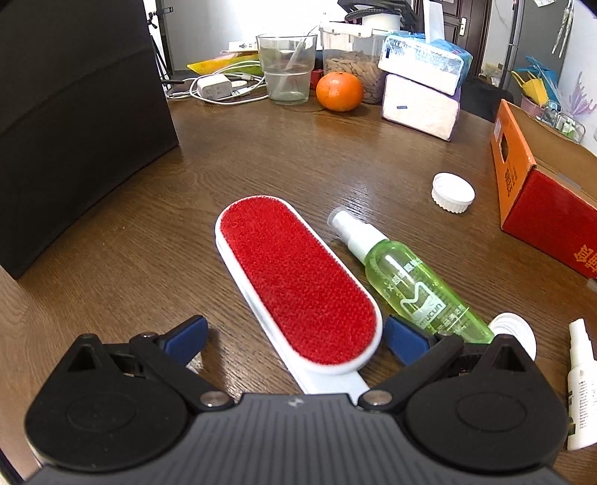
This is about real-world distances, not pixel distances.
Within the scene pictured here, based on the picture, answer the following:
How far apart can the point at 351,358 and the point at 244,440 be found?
0.082 m

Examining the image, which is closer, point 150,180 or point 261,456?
point 261,456

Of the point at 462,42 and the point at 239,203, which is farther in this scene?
the point at 462,42

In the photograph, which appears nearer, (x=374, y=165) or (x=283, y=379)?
(x=283, y=379)

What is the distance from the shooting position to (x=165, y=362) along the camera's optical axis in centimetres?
7.3

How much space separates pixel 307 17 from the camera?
1.974 m

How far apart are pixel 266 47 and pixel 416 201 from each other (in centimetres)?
28.4

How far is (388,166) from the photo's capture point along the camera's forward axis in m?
0.262

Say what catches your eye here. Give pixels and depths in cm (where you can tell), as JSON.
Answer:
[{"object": "glass", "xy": [286, 67]}, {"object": "white lid", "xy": [452, 193], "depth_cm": 21.3}, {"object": "red lint brush", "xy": [295, 284], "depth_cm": 14.3}, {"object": "small white bottle", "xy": [582, 388]}, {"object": "green spray bottle", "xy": [418, 284], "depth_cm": 13.6}]

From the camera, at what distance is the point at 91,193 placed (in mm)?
229

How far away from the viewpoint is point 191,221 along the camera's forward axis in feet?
0.705

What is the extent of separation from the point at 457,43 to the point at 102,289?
474.9 centimetres

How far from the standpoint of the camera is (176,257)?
191 millimetres

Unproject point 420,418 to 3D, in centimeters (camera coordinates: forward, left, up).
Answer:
(4.9, -2.7, -3.8)

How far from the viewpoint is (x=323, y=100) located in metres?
0.336

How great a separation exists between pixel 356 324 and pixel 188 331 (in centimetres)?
7.9

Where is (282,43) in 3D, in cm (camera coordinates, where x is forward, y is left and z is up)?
(29.7, 2.0, 27.4)

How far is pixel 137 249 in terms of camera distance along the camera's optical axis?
0.647 feet
